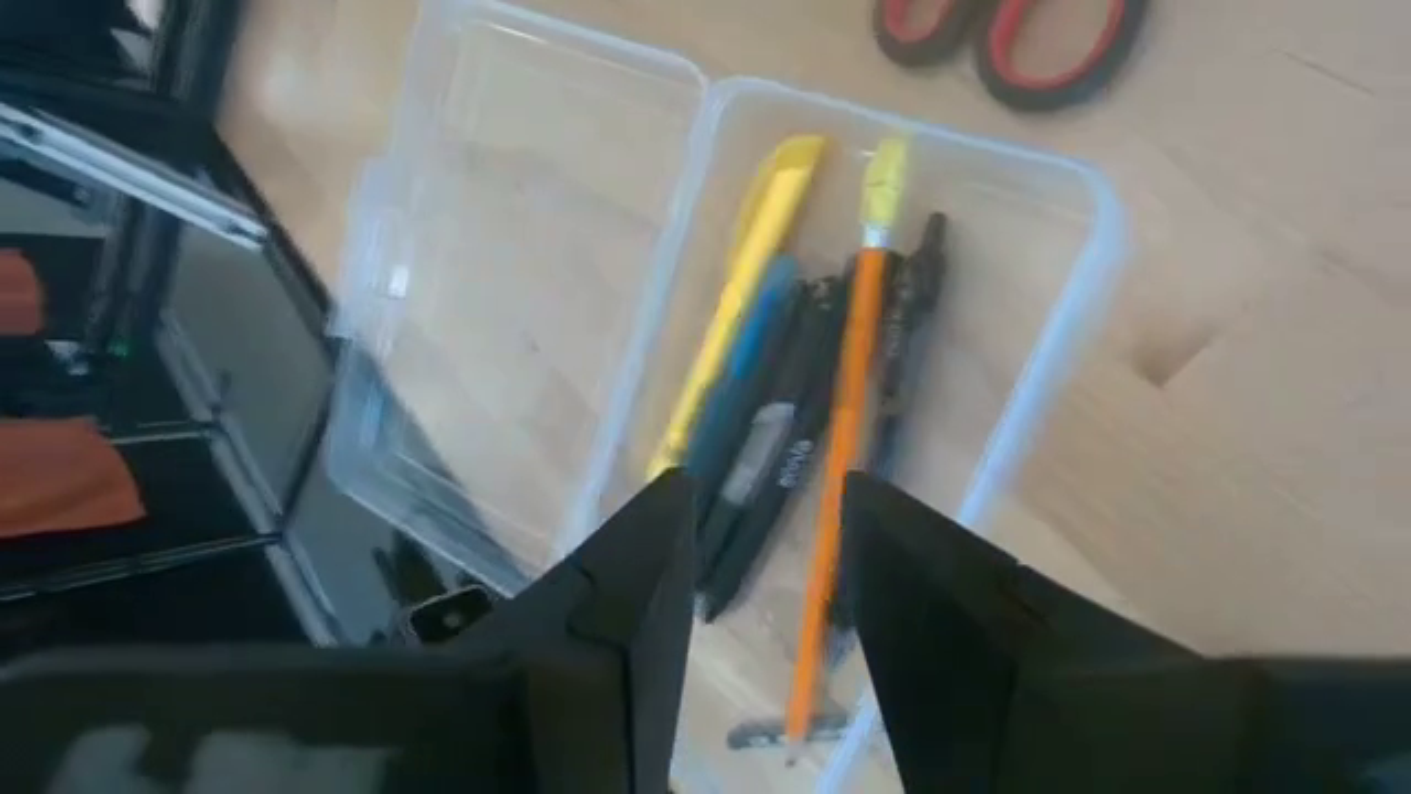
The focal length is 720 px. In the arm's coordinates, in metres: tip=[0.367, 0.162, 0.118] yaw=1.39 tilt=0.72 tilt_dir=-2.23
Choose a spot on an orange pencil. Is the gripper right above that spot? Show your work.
Orange pencil: pixel (889, 157)
Where the gripper would land: (998, 446)
Error right in the image ≈ -0.026 m
Error up in the image ≈ 0.082 m
Image right, in the arm's axes = (cos(yaw), sin(yaw)) = (cos(1.39), sin(1.39)) = (0.180, 0.984)
Image up, in the arm's axes = (-sin(yaw), cos(yaw)) = (-0.984, 0.180)
Move = error right × image right + error up × image up = -0.026 × (0.180, 0.984) + 0.082 × (-0.984, 0.180) = (-0.085, -0.011) m
Goal = tip + move = (0.367, 0.162) + (-0.085, -0.011) = (0.282, 0.151) m
Length of the move = √((-0.085)² + (-0.011)²) = 0.086 m
Lined up (within 0.02 m)? 0.086 ≥ 0.02, so no
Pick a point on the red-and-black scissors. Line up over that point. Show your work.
Red-and-black scissors: pixel (918, 43)
Where the gripper would land: (998, 446)
Error right in the image ≈ -0.024 m
Error up in the image ≈ 0.118 m
Image right, in the arm's axes = (cos(yaw), sin(yaw)) = (cos(1.39), sin(1.39)) = (0.180, 0.984)
Image up, in the arm's axes = (-sin(yaw), cos(yaw)) = (-0.984, 0.180)
Move = error right × image right + error up × image up = -0.024 × (0.180, 0.984) + 0.118 × (-0.984, 0.180) = (-0.120, -0.002) m
Goal = tip + move = (0.367, 0.162) + (-0.120, -0.002) = (0.247, 0.160) m
Length of the move = √((-0.120)² + (-0.002)²) = 0.120 m
Already lined up (within 0.02 m)? 0.120 ≥ 0.02, so no
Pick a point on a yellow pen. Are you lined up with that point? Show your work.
Yellow pen: pixel (785, 173)
Where the gripper would land: (998, 446)
Error right in the image ≈ -0.065 m
Error up in the image ≈ 0.085 m
Image right, in the arm's axes = (cos(yaw), sin(yaw)) = (cos(1.39), sin(1.39)) = (0.180, 0.984)
Image up, in the arm's axes = (-sin(yaw), cos(yaw)) = (-0.984, 0.180)
Move = error right × image right + error up × image up = -0.065 × (0.180, 0.984) + 0.085 × (-0.984, 0.180) = (-0.095, -0.049) m
Goal = tip + move = (0.367, 0.162) + (-0.095, -0.049) = (0.272, 0.113) m
Length of the move = √((-0.095)² + (-0.049)²) = 0.107 m
Lined up (within 0.02 m)? 0.107 ≥ 0.02, so no
